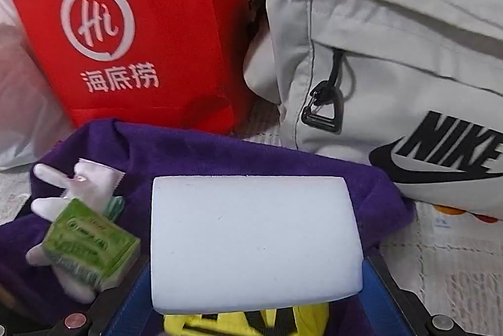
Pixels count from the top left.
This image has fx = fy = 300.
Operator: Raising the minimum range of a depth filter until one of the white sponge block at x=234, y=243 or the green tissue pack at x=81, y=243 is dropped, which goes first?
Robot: the white sponge block
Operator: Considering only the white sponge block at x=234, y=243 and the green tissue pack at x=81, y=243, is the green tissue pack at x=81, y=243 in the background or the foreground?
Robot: the background
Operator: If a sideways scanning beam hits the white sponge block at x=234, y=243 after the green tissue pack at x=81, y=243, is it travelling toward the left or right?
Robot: right
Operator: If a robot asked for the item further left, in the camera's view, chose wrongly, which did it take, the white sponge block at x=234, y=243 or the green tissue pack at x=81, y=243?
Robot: the white sponge block
